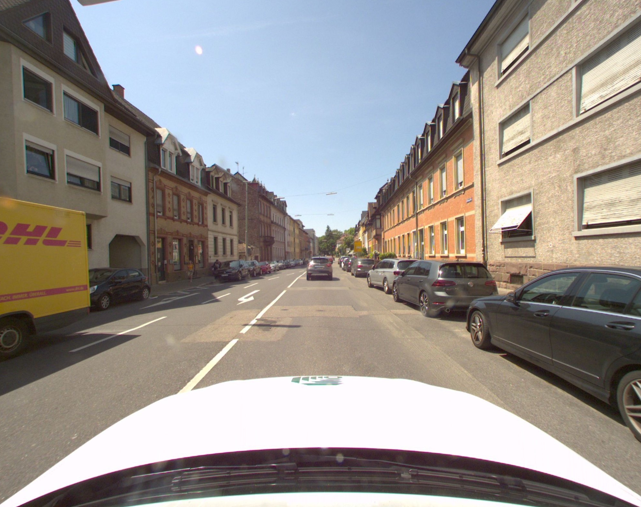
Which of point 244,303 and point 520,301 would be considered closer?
point 520,301

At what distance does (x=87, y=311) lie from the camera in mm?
6633

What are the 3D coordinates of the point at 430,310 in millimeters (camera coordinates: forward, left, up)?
(7803, -2702, -1405)

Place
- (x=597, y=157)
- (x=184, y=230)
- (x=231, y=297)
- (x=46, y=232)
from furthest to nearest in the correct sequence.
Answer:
1. (x=184, y=230)
2. (x=231, y=297)
3. (x=597, y=157)
4. (x=46, y=232)

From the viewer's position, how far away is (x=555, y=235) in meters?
9.50

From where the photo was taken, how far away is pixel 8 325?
198 inches

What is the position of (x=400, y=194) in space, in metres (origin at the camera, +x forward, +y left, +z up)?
(31.66, -7.92, 5.84)

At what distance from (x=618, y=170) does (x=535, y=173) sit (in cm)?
278

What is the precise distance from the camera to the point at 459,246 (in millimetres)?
16735

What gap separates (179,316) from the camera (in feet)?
28.3

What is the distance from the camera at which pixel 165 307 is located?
1039cm

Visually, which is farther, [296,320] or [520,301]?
[296,320]

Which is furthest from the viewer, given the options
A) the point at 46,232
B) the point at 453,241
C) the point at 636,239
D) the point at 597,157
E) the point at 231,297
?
the point at 453,241

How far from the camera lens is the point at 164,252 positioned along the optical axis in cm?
2190

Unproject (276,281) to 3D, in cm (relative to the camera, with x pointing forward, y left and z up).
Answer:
(2054, 299, -183)

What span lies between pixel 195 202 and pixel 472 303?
2589 cm

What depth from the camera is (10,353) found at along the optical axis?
16.6ft

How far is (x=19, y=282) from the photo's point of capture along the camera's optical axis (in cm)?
521

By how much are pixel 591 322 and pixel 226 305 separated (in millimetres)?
9269

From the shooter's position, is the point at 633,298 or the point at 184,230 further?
the point at 184,230

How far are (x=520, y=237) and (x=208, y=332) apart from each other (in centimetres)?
1059

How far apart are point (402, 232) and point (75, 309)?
92.8ft

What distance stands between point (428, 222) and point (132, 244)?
19.6 m
